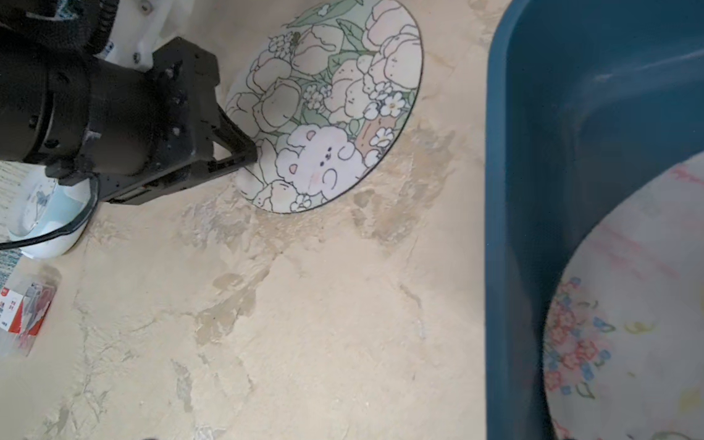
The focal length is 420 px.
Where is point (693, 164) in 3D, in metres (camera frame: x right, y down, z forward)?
(0.149, -0.022, 0.180)

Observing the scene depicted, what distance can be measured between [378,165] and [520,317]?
0.151m

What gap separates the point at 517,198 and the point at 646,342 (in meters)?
0.067

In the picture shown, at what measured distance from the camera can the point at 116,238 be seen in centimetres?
39.9

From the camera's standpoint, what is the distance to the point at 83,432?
12.89 inches

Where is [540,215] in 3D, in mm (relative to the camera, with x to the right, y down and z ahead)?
(86, -2, 190)

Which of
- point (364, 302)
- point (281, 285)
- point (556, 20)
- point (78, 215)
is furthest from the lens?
point (78, 215)

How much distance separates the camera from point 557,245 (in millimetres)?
198

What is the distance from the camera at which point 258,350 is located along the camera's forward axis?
0.274m

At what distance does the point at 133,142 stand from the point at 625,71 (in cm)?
26.2

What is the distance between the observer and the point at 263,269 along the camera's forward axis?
0.970ft

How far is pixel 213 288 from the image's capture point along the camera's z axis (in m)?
0.312

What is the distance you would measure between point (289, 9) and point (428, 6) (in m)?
0.145

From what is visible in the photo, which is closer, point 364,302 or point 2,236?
point 364,302

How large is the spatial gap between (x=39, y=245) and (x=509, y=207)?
0.445 metres

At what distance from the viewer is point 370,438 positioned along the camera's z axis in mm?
219

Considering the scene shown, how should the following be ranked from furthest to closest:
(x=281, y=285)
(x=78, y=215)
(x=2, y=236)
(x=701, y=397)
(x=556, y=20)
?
(x=2, y=236) > (x=78, y=215) > (x=281, y=285) > (x=556, y=20) > (x=701, y=397)

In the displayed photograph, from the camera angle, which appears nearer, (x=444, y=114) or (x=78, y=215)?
(x=444, y=114)

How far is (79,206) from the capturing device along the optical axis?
1.371 feet

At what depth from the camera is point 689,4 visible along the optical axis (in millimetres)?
187

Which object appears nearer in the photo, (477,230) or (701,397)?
(701,397)

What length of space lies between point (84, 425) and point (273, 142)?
0.848ft

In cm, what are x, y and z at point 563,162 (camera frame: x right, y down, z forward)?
(10.8, -2.7, 21.3)
